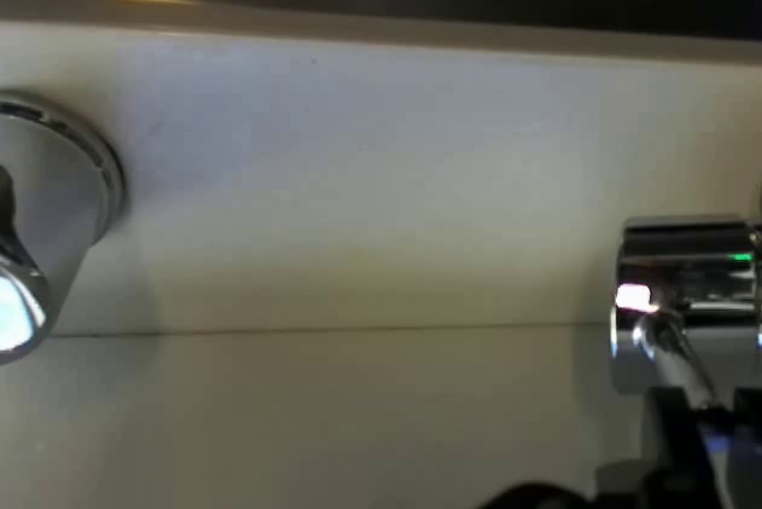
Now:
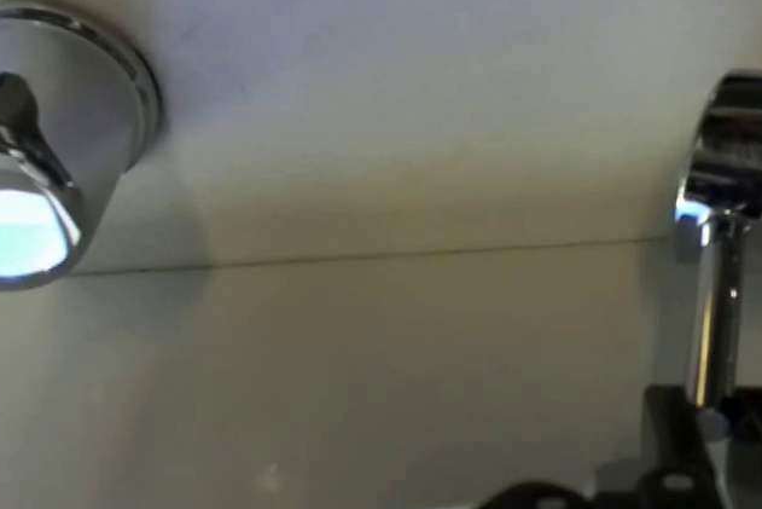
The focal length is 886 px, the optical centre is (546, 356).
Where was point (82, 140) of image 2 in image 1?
[50, 228]
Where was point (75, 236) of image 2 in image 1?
[40, 319]
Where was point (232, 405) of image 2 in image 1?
[176, 473]
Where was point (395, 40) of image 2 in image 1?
[349, 142]
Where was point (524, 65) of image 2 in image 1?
[467, 169]
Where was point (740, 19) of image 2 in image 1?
[664, 139]
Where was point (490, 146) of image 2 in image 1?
[433, 237]
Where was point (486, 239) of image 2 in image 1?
[425, 319]
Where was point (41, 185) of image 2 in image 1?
[8, 271]
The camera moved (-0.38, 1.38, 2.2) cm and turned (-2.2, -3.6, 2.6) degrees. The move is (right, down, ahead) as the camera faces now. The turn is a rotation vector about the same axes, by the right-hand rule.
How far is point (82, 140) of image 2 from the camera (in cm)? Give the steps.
Match in image 1: (50, 228)
Lens distortion: small
With the camera's turn undone = (50, 228) rotated by (2.2, 3.6, -2.6) degrees = (112, 219)
Parallax in y = 219 − 140 = 79 px
Pixels from centre = 219 − 356 = -137 px
Depth = (focal length × move down − pixels from centre × move ahead) / parallax = (886 × 1.38 − (-137) × 2.2) / 79 = (1222.68 − (-301.4)) / 79 = 1524.08 / 79 = 19.3 cm
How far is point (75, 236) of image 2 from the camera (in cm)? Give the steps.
Match in image 1: (40, 319)
Lens distortion: small
With the camera's turn undone = (40, 319) rotated by (2.2, 3.6, -2.6) degrees = (109, 308)
Parallax in y = 308 − 236 = 72 px
Pixels from centre = 308 − 356 = -48 px
Depth = (focal length × move down − pixels from centre × move ahead) / parallax = (886 × 1.38 − (-48) × 2.2) / 72 = (1222.68 − (-105.6)) / 72 = 1328.28 / 72 = 18.4 cm
